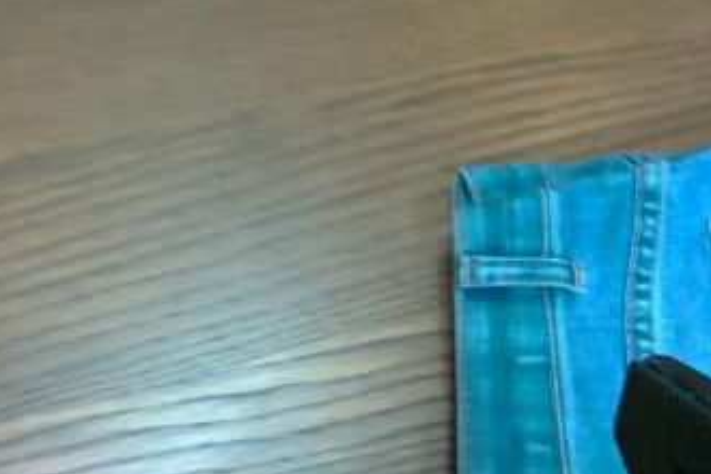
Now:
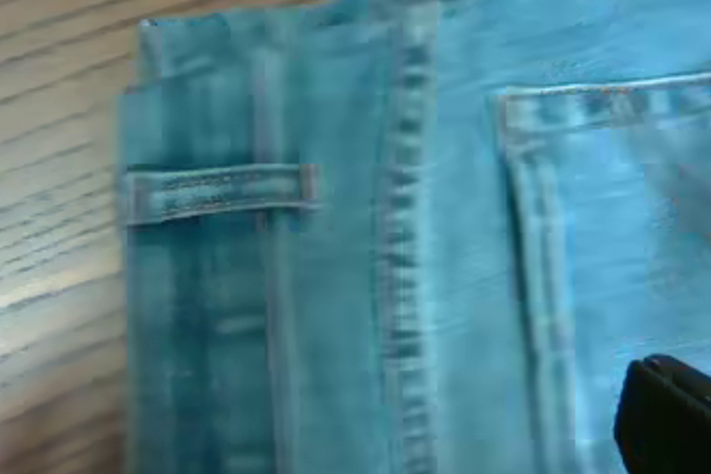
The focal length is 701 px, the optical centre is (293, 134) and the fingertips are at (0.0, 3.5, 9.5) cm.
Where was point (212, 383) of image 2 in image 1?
[514, 395]
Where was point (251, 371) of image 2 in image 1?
[540, 391]
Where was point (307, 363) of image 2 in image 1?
[577, 393]
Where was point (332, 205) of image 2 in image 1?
[593, 291]
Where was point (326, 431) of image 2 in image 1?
[592, 439]
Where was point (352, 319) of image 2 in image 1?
[609, 371]
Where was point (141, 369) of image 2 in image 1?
[466, 381]
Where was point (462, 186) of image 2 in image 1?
[688, 287]
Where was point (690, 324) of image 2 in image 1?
out of view
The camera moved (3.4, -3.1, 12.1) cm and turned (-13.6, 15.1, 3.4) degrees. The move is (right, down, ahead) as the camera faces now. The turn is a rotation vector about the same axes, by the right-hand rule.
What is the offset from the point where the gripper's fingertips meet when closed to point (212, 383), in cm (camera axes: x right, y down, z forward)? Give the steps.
Same point in image 1: (514, 395)
Lens distortion: small
Corrected for the turn = (514, 395) rotated by (13.6, -15.1, -3.4) degrees = (324, 203)
Disparity in y = 203 - 383 = -180 px
Pixels from centre = 203 - 134 = 69 px
Depth = (focal length × move down - pixels from centre × move ahead) / disparity = (701 × (-3.1) - 69 × 12.1) / (-180) = (-2173.1 - 834.9) / (-180) = -3008 / (-180) = 16.7 cm
Right of the camera = (x - centre x) × depth / focal length = (212 - 293) × 16.7 / 701 = -1.9 cm
Down from the camera = (y - centre y) × depth / focal length = (383 - 134) × 16.7 / 701 = 5.9 cm
Offset = (right, down, depth) - fingertips = (-1.9, 5.9, 16.7) - (0.0, 3.5, 9.5) = (-1.9, 2.4, 7.2) cm
Is that point where the fingertips would close? no
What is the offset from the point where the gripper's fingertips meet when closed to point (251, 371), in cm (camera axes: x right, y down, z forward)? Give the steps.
Same point in image 1: (540, 391)
Lens distortion: small
Corrected for the turn = (540, 391) rotated by (13.6, -15.1, -3.4) degrees = (346, 197)
Disparity in y = 197 - 371 = -174 px
Pixels from centre = 197 - 134 = 63 px
Depth = (focal length × move down - pixels from centre × move ahead) / disparity = (701 × (-3.1) - 63 × 12.1) / (-174) = (-2173.1 - 762.3) / (-174) = -2935.4 / (-174) = 16.9 cm
Right of the camera = (x - centre x) × depth / focal length = (251 - 293) × 16.9 / 701 = -1.0 cm
Down from the camera = (y - centre y) × depth / focal length = (371 - 134) × 16.9 / 701 = 5.7 cm
Offset = (right, down, depth) - fingertips = (-1.0, 5.7, 16.9) - (0.0, 3.5, 9.5) = (-1.0, 2.2, 7.4) cm
Is that point where the fingertips would close? no
